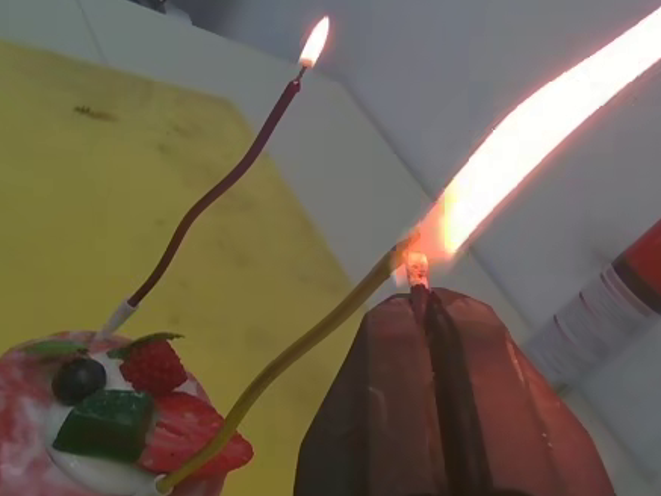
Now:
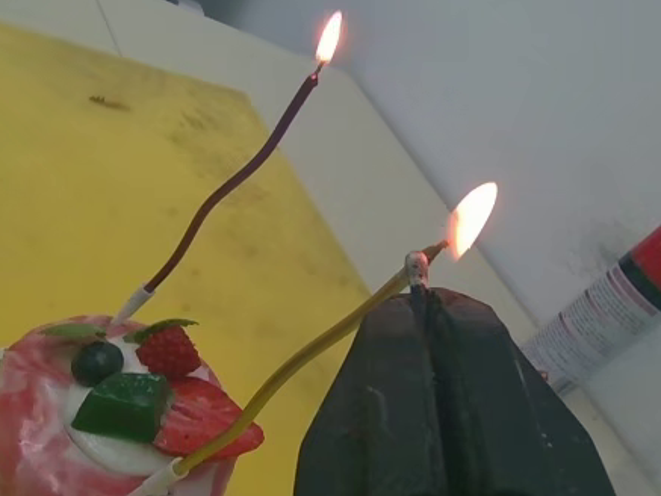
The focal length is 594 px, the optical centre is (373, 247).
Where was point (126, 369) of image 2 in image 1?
[109, 386]
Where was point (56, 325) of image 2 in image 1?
[37, 342]
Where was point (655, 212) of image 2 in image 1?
[647, 212]
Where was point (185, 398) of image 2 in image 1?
[171, 414]
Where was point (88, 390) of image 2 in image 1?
[69, 409]
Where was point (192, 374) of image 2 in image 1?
[179, 389]
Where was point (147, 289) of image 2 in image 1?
[131, 303]
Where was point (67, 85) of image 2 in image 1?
[51, 96]
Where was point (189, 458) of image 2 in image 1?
[173, 475]
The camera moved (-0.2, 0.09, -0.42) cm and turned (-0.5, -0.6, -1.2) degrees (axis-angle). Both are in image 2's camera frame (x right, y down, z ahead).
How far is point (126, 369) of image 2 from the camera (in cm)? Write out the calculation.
Same point in image 1: (109, 386)
Lens distortion: small
Without the rotation = (109, 386) rotated by (0.5, 0.6, 1.2) degrees = (114, 374)
Disparity in x = 114 - 126 = -12 px
Pixels from centre = 114 - 373 = -259 px
Depth = (focal length · move right - pixels from centre · move ahead) / disparity = (594 · (-0.2) - (-259) · (-0.42)) / (-12) = (-118.8 - 108.78) / (-12) = -227.58 / (-12) = 19.0 cm
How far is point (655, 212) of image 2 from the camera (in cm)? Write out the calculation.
Same point in image 1: (647, 212)
Lens distortion: small
Without the rotation = (647, 212) rotated by (0.5, 0.6, 1.2) degrees = (655, 212)
Disparity in x = 655 - 655 = 0 px, too small to triangulate
Depth ≈ 58.1 cm
